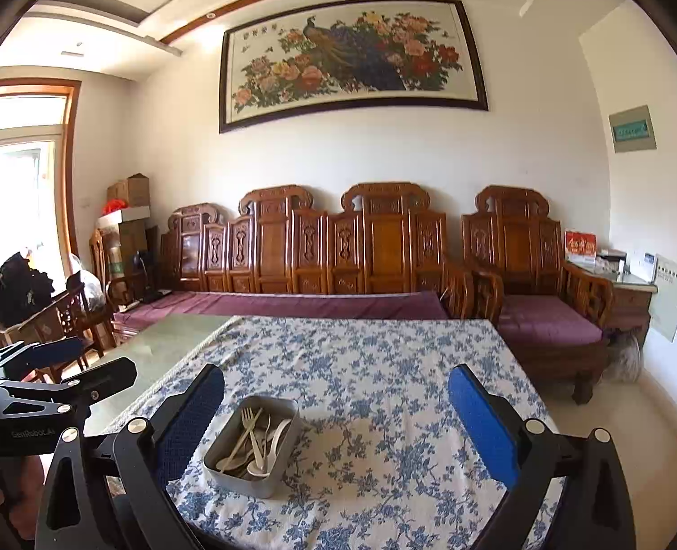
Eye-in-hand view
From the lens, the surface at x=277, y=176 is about 1.71 meters away.
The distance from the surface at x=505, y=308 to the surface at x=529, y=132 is 1.17 meters.
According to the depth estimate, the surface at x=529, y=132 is 1.30 meters from the camera.
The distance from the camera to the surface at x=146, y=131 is 1.81 meters.
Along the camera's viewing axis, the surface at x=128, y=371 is 0.12 meters out.
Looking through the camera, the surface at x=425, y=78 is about 1.35 meters away.
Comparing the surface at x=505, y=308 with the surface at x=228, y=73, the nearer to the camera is the surface at x=505, y=308.
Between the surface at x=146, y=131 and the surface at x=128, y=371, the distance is 2.69 meters.
